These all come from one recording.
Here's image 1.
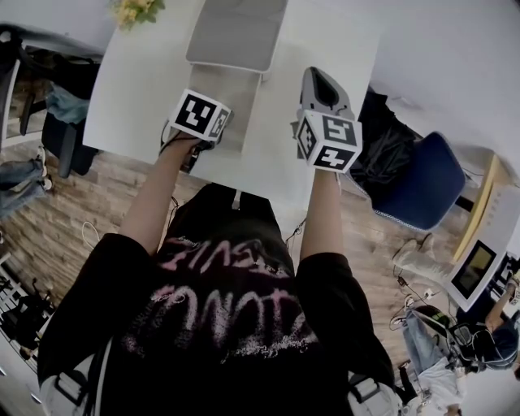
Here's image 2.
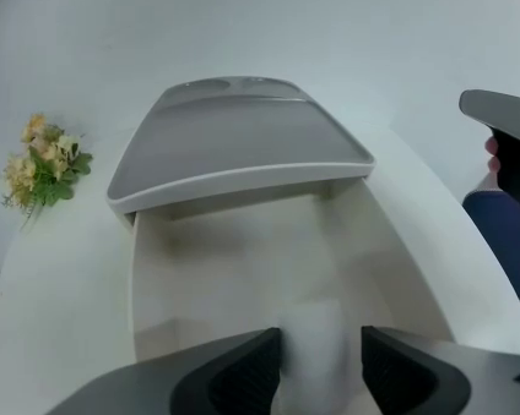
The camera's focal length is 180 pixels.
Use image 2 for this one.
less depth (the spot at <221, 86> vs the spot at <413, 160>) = spot at <221, 86>
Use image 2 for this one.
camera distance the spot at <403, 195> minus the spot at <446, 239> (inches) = 2.2
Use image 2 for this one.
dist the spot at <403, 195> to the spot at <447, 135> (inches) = 18.8
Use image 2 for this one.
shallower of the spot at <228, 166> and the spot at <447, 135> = spot at <228, 166>
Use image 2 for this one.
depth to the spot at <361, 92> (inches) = 13.8
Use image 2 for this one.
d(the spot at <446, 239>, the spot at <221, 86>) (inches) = 14.9
